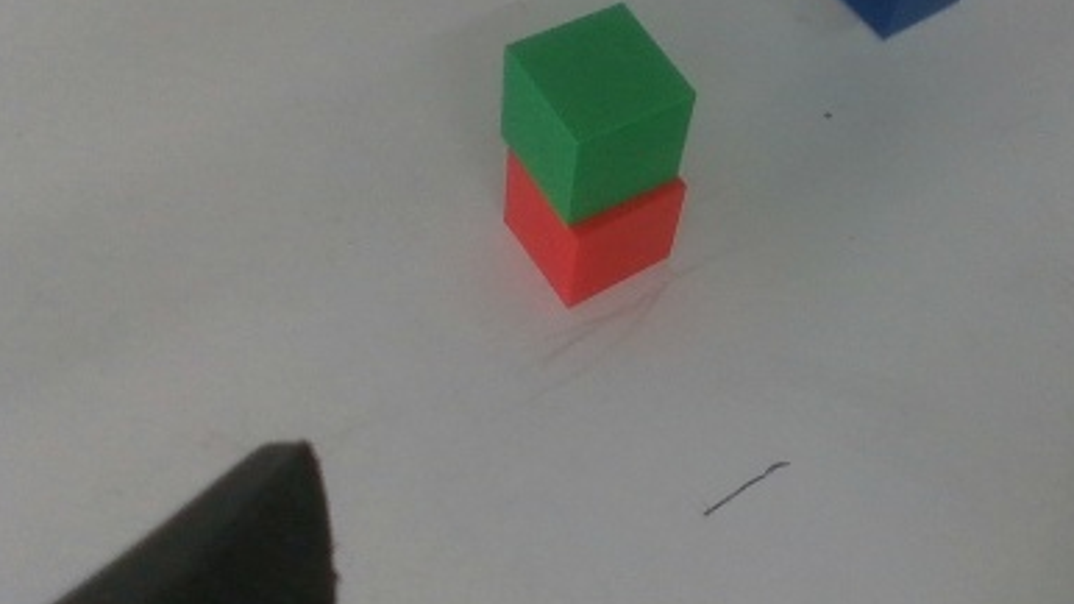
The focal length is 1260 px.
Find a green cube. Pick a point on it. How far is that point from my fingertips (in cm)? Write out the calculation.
Where the fingertips would meet: at (722, 529), depth ≈ 11.9 cm
Green cube: at (599, 98), depth ≈ 43.7 cm
Ahead = object depth − fingertip depth = 43.7 − 11.9 = 31.8 cm
Right of the fingertips ≈ -3.2 cm
Down from the fingertips ≈ -6.7 cm
Total distance = √(ahead² + right² + down²) = √(31.8² + (-3.2)² + (-6.7)²) = 32.7 cm
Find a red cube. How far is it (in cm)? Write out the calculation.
Location: (599, 251)
Opposite edges: (506, 224), (668, 249)
Apparent size = √((668 − 506)² + (249 − 224)²) = 164 px
Real size ≈ 6.8 cm
Depth = focal length × real size / apparent size = 1260 × 6.8 / 164 = 52.2 cm
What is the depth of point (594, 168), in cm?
44.6
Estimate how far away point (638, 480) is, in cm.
47.7
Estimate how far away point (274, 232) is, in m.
0.53
